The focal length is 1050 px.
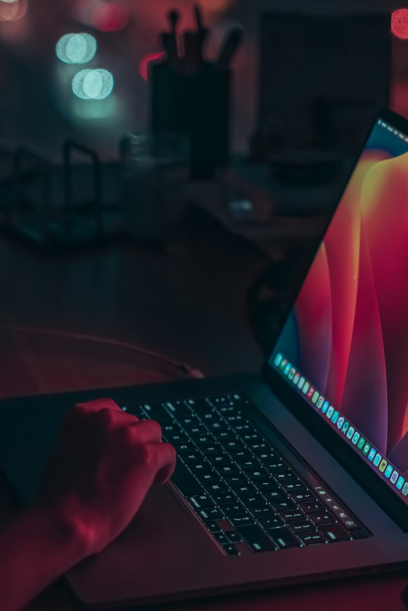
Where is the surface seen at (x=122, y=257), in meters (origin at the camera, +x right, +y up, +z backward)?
(-0.12, 0.07, -1.52)

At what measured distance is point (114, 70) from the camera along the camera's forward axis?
228cm

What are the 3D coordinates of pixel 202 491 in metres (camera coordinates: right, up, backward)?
(0.00, -0.15, -0.85)

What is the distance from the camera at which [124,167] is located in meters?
1.58

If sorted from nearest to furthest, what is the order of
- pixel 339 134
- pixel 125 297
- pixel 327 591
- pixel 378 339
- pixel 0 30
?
pixel 327 591 → pixel 378 339 → pixel 125 297 → pixel 339 134 → pixel 0 30

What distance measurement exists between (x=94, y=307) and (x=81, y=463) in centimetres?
53

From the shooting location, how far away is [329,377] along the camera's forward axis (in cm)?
96

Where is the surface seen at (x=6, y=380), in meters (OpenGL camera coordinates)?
(-0.21, -0.08, -1.10)

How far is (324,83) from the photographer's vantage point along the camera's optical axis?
1.75 meters

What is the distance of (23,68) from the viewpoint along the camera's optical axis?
2231 millimetres

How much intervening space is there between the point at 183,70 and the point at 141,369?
2.59 feet

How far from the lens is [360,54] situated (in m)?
1.74

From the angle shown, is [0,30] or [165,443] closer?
[165,443]

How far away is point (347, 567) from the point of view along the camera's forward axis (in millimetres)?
755

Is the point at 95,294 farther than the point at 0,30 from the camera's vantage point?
No

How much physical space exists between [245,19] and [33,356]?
1336 mm

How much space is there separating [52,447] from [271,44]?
1.07 metres

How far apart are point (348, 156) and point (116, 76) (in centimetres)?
78

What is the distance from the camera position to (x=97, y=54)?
227cm

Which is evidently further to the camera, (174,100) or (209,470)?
(174,100)

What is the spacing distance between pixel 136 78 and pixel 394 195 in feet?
4.61

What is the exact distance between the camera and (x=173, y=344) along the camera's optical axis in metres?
1.21

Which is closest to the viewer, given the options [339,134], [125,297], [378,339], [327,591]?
[327,591]
